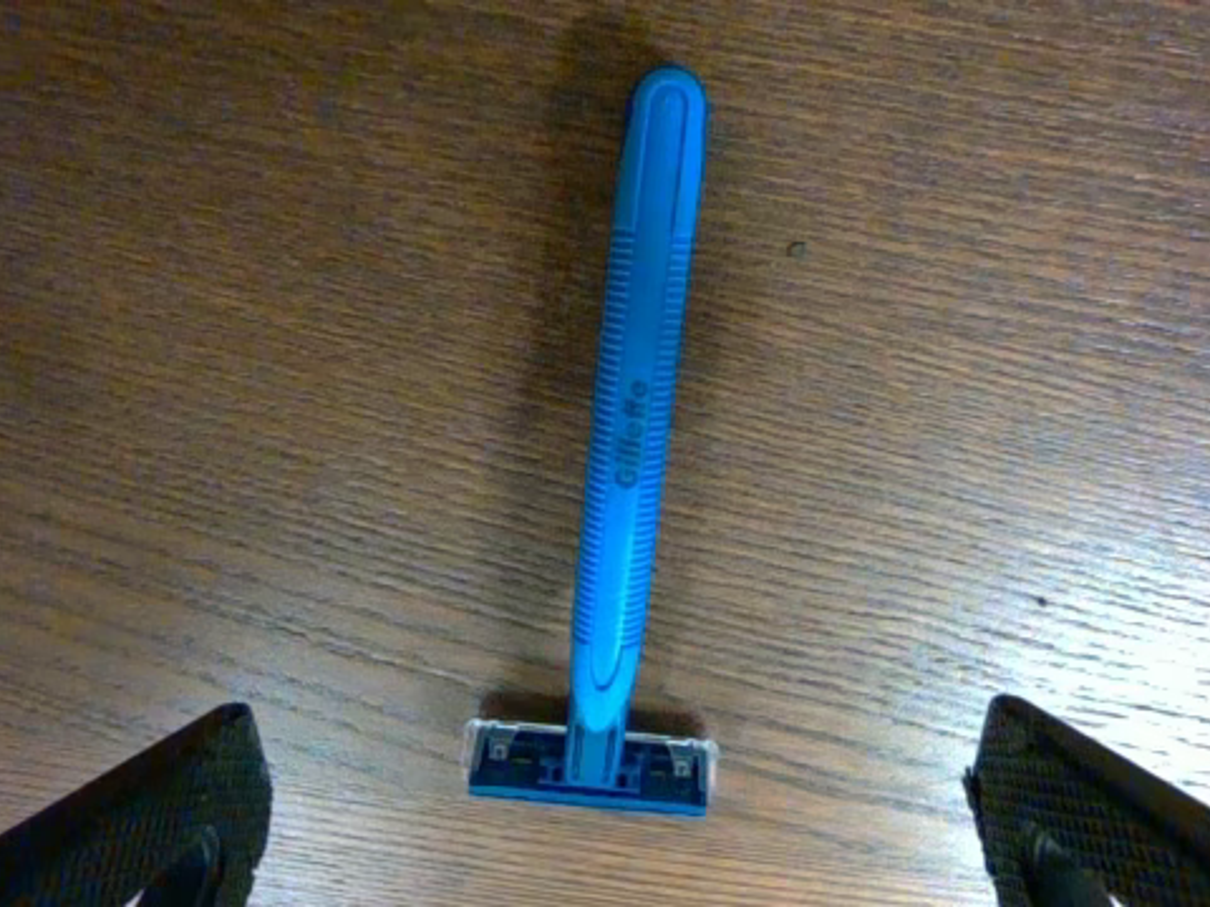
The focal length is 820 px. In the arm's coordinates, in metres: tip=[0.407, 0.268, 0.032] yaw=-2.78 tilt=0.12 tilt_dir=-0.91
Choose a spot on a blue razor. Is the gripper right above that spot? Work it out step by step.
Blue razor: pixel (588, 764)
Spot straight below the gripper: (625, 636)
Gap right in the image ~ -0.005 m
Gap up in the image ~ -0.026 m
Image right, in the arm's axes = (cos(yaw), sin(yaw)) = (cos(-2.78), sin(-2.78)) = (-0.935, -0.354)
Image up, in the arm's axes = (-sin(yaw), cos(yaw)) = (0.354, -0.935)
Move = gap right * image right + gap up * image up = -0.005 * (-0.935, -0.354) + (-0.026) * (0.354, -0.935) = (-0.005, 0.026) m
New position = tip + move = (0.407, 0.268) + (-0.005, 0.026) = (0.402, 0.294) m
Length of the move = sqrt((-0.005)**2 + 0.026**2) = 0.026 m
Lined up (within 0.02 m)? 0.026 >= 0.02, so no
